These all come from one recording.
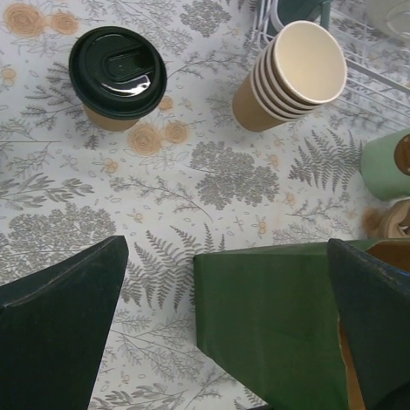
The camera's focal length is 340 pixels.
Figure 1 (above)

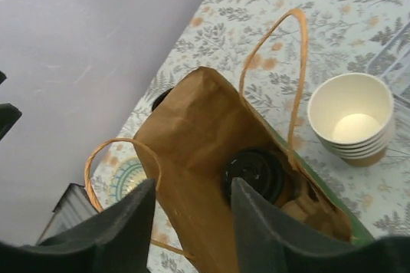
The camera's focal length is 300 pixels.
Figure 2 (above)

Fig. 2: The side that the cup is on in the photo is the right.
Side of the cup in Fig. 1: left.
